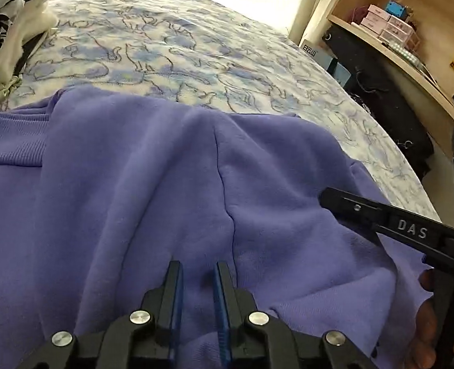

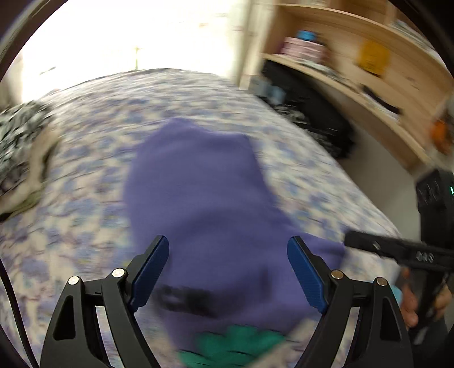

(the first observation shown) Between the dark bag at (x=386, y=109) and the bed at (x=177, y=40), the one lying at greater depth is the dark bag.
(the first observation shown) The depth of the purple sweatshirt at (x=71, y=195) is 9.2 centimetres.
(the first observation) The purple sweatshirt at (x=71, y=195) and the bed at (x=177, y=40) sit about 45.5 centimetres from each other.
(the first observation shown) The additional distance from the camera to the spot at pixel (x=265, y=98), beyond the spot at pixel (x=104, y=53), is 9.3 centimetres.
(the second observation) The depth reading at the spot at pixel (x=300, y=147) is 49.8 centimetres.
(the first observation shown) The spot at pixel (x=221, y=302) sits 8.5 centimetres from the camera.
